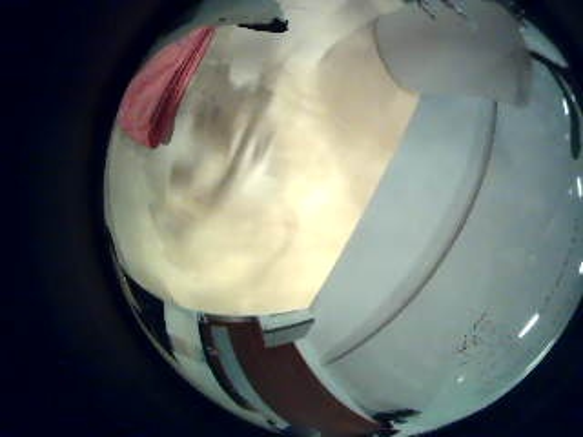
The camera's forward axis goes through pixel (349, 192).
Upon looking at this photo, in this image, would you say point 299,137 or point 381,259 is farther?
point 381,259

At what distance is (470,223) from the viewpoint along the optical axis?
0.429m

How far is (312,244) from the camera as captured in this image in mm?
217

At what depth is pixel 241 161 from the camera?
11.5cm

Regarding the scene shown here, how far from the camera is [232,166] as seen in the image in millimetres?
111

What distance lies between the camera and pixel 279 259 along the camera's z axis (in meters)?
0.187

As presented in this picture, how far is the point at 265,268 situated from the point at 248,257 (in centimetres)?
3.7

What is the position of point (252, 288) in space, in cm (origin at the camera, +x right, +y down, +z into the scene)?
(-16.8, 16.6, 17.1)

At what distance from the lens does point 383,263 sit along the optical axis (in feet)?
2.134

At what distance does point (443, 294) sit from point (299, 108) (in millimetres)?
746

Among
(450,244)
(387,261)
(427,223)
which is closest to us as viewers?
(450,244)

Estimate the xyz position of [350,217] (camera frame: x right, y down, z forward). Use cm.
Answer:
(0.2, 4.6, 24.8)

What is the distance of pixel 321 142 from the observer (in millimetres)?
162

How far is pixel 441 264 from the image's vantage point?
0.465m

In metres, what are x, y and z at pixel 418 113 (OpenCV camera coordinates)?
(0.416, -0.478, 0.704)

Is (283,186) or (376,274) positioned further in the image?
(376,274)

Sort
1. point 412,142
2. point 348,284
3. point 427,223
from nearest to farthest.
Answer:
1. point 427,223
2. point 412,142
3. point 348,284

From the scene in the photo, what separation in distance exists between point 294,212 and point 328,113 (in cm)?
13.4

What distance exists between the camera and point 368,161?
22.2cm

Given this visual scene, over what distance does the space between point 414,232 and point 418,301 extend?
33.1cm

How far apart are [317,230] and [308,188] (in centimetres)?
7.6

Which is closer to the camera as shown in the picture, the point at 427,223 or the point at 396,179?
the point at 427,223

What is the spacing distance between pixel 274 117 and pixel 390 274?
0.748m
